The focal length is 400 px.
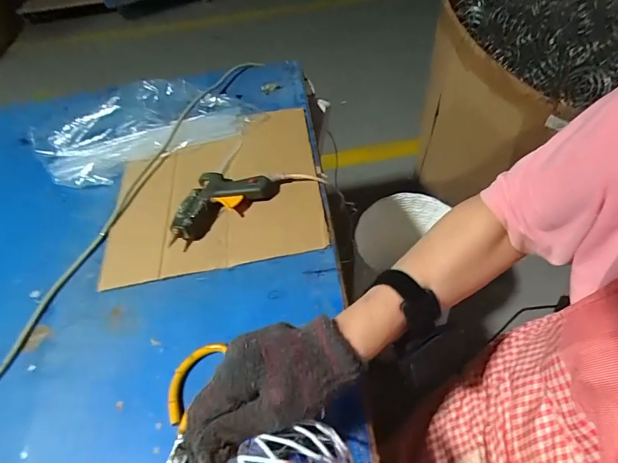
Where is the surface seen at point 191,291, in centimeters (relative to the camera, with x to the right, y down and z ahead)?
(-14.2, 7.4, 51.7)

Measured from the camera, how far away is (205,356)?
45.7 cm

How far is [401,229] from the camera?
0.993 meters

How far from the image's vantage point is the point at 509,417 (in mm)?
404

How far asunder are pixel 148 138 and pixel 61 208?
6.44 inches

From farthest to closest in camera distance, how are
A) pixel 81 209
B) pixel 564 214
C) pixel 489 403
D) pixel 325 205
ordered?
pixel 81 209
pixel 325 205
pixel 489 403
pixel 564 214

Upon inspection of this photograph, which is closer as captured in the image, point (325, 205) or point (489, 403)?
point (489, 403)

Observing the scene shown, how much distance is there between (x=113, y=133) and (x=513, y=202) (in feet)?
2.043

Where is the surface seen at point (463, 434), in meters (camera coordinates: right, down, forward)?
(0.183, 0.240, 0.459)

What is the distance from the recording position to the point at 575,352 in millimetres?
274

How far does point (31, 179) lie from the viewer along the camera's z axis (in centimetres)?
67.8

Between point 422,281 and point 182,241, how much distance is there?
33.8 centimetres

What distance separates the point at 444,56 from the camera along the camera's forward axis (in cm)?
125.5

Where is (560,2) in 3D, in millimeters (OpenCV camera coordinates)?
(813, -741, 1218)

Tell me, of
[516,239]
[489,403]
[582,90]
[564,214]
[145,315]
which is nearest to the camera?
[564,214]

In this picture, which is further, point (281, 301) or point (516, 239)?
point (281, 301)

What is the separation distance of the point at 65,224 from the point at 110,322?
0.658 feet

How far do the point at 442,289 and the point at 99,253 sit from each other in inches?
18.09

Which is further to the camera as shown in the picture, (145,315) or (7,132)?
(7,132)

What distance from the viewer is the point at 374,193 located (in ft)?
5.189

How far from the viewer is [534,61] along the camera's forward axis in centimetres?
112.8

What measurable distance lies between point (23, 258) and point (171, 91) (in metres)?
0.335

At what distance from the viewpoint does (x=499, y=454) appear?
394 millimetres
